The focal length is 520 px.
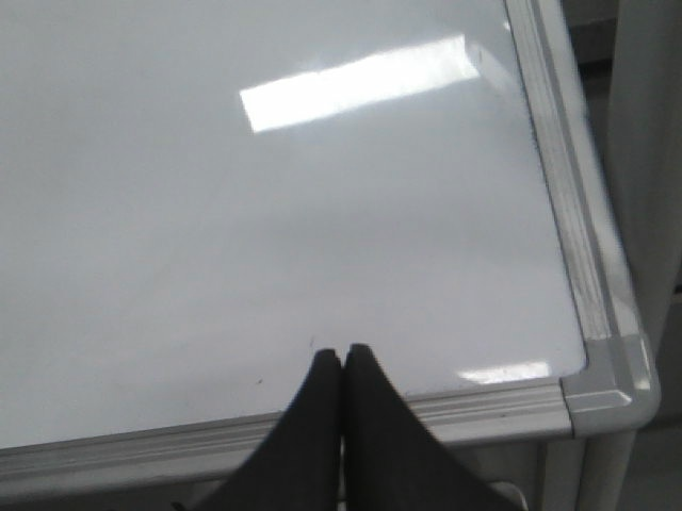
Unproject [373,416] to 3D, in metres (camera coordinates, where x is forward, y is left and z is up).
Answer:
(0.084, -0.005, -0.028)

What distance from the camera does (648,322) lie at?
187 millimetres

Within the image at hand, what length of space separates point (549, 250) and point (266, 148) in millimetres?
115

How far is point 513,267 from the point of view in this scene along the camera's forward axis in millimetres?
189

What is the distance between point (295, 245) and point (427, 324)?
2.29 inches

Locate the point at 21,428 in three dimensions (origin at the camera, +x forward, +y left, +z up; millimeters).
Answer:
(205, 126, -72)

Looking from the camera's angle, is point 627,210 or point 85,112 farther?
point 85,112

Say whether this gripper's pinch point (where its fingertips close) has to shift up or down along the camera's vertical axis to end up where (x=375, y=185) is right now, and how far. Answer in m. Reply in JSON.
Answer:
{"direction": "up", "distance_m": 0.055}

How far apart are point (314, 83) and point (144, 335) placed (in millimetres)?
120

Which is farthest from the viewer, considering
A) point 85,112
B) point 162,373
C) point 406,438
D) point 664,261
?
point 85,112

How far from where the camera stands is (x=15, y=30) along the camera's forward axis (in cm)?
23.2

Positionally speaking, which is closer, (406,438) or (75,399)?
(406,438)

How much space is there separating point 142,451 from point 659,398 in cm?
18.0

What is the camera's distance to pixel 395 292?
19.2cm

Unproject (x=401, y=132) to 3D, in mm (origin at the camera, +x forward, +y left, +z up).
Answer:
(204, -22, 44)

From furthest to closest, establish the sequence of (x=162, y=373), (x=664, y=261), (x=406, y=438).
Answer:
(x=162, y=373), (x=664, y=261), (x=406, y=438)

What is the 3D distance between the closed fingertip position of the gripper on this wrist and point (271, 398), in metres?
0.082

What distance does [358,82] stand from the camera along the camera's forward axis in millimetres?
210

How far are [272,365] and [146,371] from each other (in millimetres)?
49

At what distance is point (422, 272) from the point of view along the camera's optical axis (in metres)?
0.193

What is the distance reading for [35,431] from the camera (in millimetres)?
204

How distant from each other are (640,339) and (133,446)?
182mm

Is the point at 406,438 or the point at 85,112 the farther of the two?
the point at 85,112

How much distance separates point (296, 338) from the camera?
0.636 ft

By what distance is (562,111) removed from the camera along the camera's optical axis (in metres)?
0.196

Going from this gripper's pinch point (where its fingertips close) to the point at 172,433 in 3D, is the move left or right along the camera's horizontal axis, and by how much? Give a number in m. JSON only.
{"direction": "left", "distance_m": 0.064}

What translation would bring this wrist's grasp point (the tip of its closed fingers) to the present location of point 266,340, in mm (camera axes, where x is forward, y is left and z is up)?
(78, 30, -4)
